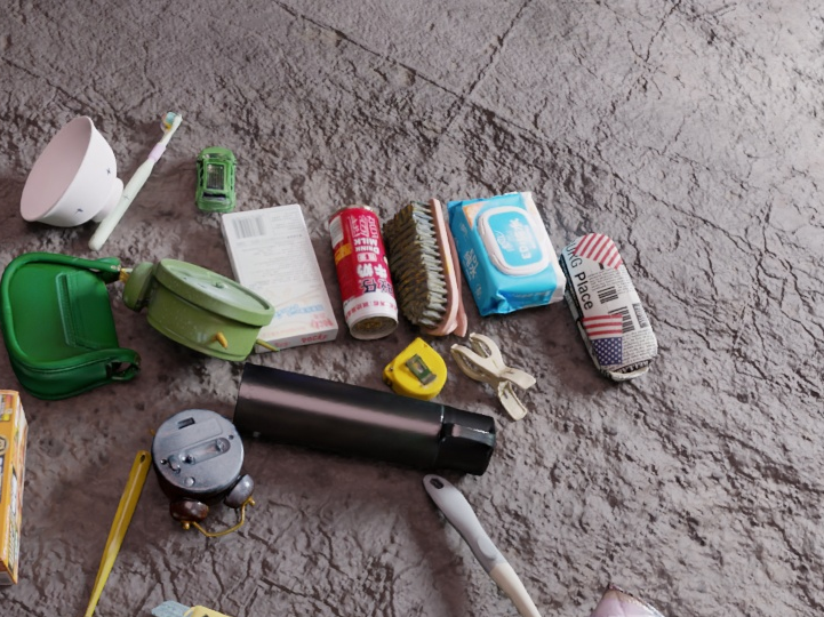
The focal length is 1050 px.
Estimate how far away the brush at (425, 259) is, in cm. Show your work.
Edge pixels: (410, 202), (439, 336)
Physical span across the view ≈ 14.2 cm
Span in the image = √((439 − 410)² + (336 − 202)²) = 137 px
Depth = focal length × physical span / span in the image = 1050 × 14.2 / 137 = 108.8 cm
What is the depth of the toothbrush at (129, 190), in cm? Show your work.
Edge pixels: (176, 112), (94, 250)
Physical span across the view ≈ 16.8 cm
Span in the image = √((176 − 94)² + (250 − 112)²) = 161 px
Depth = focal length × physical span / span in the image = 1050 × 16.8 / 161 = 109.6 cm
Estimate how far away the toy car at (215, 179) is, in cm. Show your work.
Edge pixels: (216, 146), (215, 212)
Physical span across the view ≈ 7.0 cm
Span in the image = √((216 − 215)² + (212 − 146)²) = 66 px
Depth = focal length × physical span / span in the image = 1050 × 7.0 / 66 = 111.4 cm
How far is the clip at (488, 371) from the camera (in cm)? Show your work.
Edge pixels: (454, 344), (527, 414)
Physical span across the view ≈ 10.2 cm
Span in the image = √((527 − 454)² + (414 − 344)²) = 101 px
Depth = focal length × physical span / span in the image = 1050 × 10.2 / 101 = 106.0 cm
